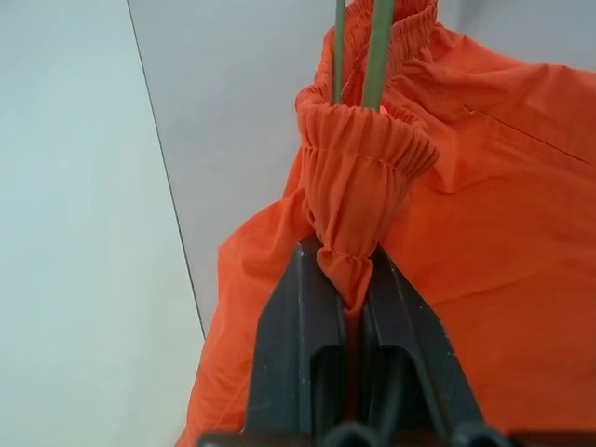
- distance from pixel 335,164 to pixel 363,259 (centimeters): 2
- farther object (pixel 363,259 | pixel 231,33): pixel 231,33
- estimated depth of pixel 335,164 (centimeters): 7
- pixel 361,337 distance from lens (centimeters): 7
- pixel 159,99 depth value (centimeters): 37
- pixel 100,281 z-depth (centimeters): 35
